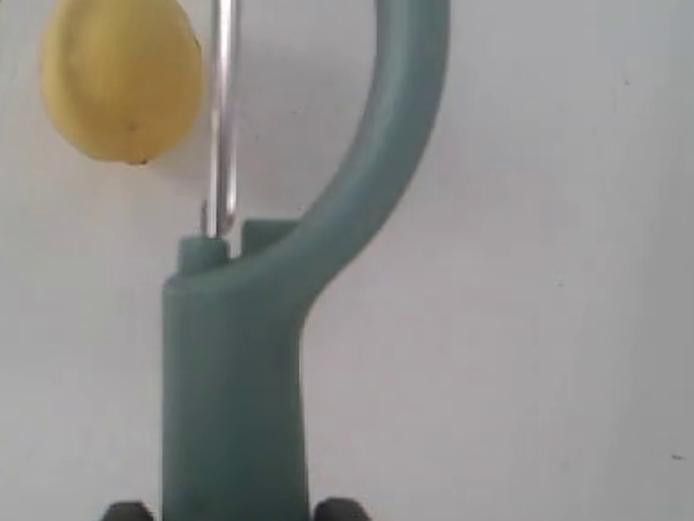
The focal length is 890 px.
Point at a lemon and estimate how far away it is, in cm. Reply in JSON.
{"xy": [119, 44], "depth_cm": 28.0}
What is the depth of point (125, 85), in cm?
28.4
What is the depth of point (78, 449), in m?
0.325
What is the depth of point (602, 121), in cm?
35.3
